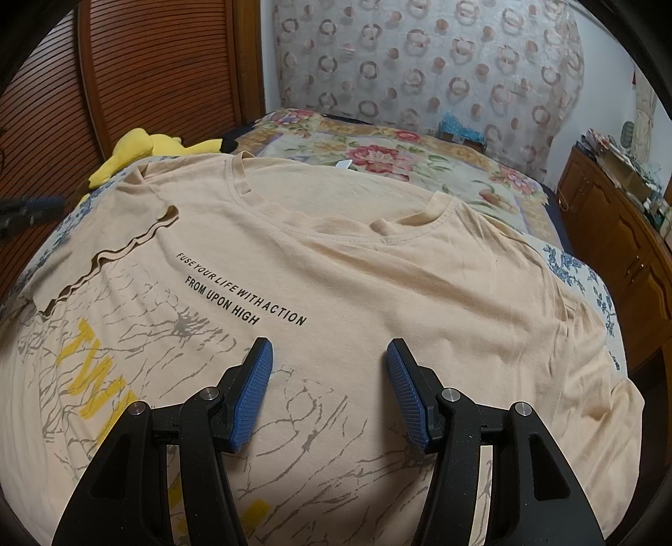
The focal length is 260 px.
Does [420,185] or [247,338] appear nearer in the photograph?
[247,338]

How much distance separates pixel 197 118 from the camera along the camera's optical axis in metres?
0.842

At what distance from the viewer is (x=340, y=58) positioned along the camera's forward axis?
1.384 m

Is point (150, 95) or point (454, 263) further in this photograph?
point (150, 95)

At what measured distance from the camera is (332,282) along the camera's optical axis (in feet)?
0.495

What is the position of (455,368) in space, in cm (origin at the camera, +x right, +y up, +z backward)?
(6.3, -4.5, -11.3)

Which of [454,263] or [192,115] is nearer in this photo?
[454,263]

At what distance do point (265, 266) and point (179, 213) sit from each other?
112 millimetres

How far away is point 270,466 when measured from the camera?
8.8 centimetres

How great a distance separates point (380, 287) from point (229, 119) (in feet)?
4.190

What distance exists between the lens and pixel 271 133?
98.9 cm

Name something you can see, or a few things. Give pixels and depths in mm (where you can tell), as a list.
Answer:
- peach T-shirt (378, 269): 156 mm
- slatted wooden wall (147, 75)

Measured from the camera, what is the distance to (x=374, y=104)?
1581 millimetres

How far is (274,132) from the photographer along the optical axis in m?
1.005

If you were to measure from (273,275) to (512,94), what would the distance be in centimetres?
198.7

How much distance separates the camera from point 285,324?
0.441 ft

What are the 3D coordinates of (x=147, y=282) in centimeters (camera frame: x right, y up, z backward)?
(-12.9, -0.3, -15.1)

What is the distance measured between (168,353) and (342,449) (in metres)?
0.103
